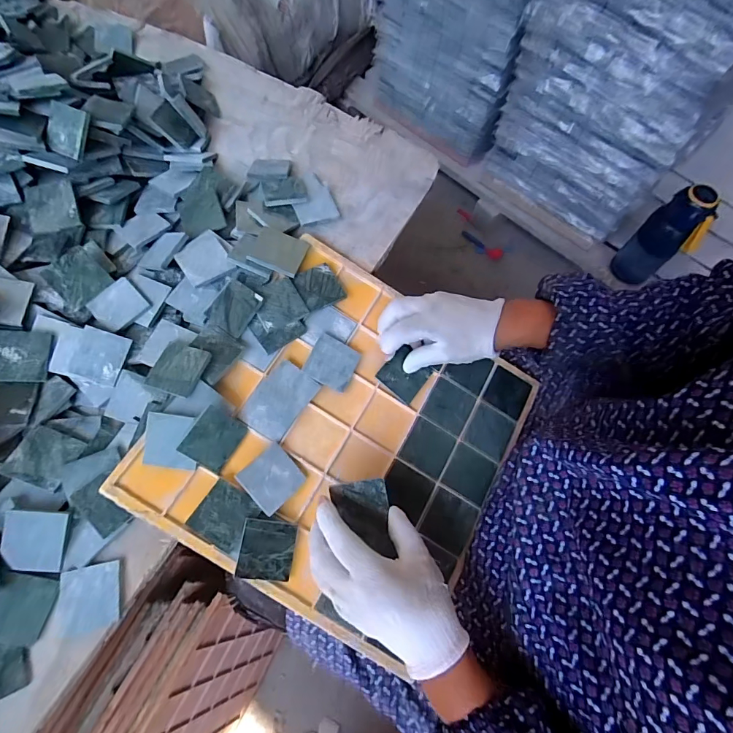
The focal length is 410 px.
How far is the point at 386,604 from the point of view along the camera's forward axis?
0.30 metres

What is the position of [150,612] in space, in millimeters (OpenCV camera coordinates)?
(-243, 276, 461)

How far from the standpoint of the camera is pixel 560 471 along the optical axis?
32.4cm

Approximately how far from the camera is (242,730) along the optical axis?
27.42 inches

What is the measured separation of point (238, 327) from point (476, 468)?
0.29m

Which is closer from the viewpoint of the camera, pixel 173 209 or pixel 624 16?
pixel 173 209

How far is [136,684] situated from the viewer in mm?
452

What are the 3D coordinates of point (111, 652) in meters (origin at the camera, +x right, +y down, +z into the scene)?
(-0.278, 0.312, 0.448)

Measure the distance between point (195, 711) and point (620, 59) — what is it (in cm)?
116.1

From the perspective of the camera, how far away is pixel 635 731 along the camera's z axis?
0.708 ft

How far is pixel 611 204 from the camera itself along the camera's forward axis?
0.85m

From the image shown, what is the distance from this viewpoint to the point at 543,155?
88.5 cm

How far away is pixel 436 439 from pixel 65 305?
1.332 feet

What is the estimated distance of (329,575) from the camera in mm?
322

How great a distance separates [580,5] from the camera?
66.2 cm

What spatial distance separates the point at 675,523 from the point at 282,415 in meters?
0.32

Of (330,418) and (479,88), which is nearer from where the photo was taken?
(330,418)

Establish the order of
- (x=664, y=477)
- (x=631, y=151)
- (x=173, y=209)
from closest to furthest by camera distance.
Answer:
1. (x=664, y=477)
2. (x=173, y=209)
3. (x=631, y=151)

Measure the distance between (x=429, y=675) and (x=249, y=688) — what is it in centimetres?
57.0

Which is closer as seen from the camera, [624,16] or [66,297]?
[66,297]

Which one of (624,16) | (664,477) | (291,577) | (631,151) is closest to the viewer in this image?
(664,477)

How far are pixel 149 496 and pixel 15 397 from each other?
16.2 cm

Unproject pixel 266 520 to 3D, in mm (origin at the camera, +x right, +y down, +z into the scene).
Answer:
(-92, 140, 375)
